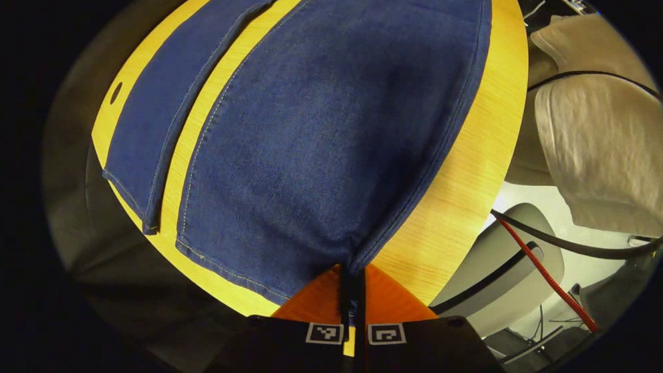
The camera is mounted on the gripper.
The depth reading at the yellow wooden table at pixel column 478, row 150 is 4.7 in.
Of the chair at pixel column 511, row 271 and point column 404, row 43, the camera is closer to point column 404, row 43.
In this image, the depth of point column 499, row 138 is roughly 4.5 in.
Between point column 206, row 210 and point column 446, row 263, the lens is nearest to point column 446, row 263.
